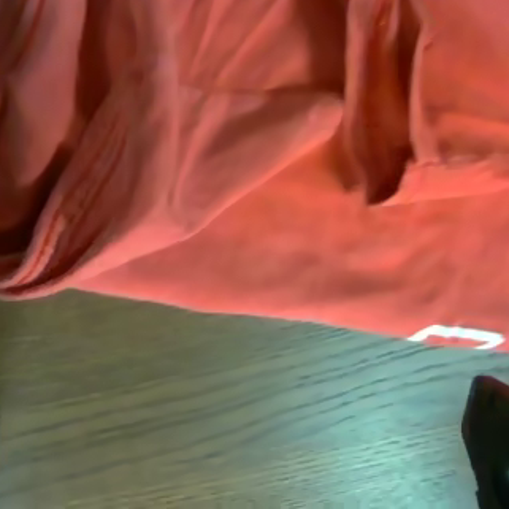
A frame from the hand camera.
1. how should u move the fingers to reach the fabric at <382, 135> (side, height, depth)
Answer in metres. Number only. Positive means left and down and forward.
[-0.058, -0.017, 0.120]
